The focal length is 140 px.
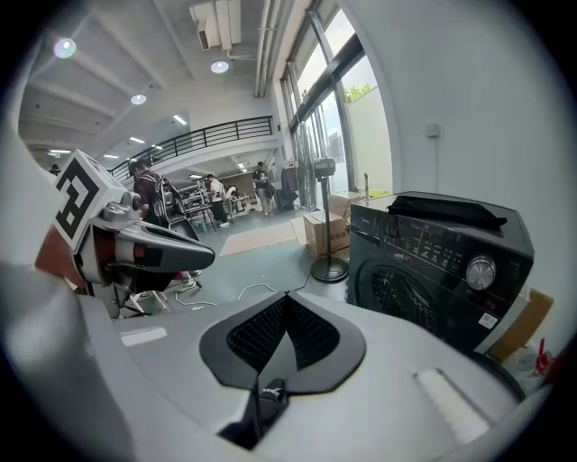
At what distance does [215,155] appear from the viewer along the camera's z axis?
4.59 metres

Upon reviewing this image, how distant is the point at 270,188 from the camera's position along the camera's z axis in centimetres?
447.8

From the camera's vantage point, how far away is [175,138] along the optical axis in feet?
13.40

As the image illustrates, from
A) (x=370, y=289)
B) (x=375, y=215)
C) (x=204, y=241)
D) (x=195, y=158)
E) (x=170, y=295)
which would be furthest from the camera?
(x=195, y=158)

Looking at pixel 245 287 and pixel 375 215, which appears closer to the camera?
pixel 375 215

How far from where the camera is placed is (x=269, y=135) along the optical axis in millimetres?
4724

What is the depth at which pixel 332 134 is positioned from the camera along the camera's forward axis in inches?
80.69

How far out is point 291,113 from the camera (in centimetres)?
340.2

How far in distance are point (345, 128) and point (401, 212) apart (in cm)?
201.5

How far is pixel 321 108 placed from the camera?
2070 mm

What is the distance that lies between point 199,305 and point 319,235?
1.47 metres

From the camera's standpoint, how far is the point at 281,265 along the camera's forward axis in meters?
1.63

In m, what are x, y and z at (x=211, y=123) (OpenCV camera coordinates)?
(-3.109, -4.195, 4.252)

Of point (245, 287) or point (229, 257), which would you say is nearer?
point (245, 287)

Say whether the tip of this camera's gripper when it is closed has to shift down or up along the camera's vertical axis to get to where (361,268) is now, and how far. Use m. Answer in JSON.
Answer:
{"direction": "down", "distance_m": 0.127}

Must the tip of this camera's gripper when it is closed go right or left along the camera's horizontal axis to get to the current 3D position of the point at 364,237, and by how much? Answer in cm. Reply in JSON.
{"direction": "right", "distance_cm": 29.5}

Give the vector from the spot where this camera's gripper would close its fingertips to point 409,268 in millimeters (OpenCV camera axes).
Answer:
(342, 61, 188)

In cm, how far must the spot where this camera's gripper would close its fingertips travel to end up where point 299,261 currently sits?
160.0

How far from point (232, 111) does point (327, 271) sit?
6409 mm

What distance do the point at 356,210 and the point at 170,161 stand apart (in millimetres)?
6862

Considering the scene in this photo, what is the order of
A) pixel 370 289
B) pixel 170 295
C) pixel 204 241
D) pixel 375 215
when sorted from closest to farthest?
pixel 375 215 < pixel 370 289 < pixel 170 295 < pixel 204 241

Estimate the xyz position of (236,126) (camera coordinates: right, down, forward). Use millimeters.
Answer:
(-2026, -3919, 4413)

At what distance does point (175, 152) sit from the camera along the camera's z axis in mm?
4253

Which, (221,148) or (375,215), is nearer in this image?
(375,215)

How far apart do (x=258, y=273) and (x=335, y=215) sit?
116.8cm

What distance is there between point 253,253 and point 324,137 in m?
2.46

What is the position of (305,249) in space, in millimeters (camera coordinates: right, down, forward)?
(235, 316, 1918)
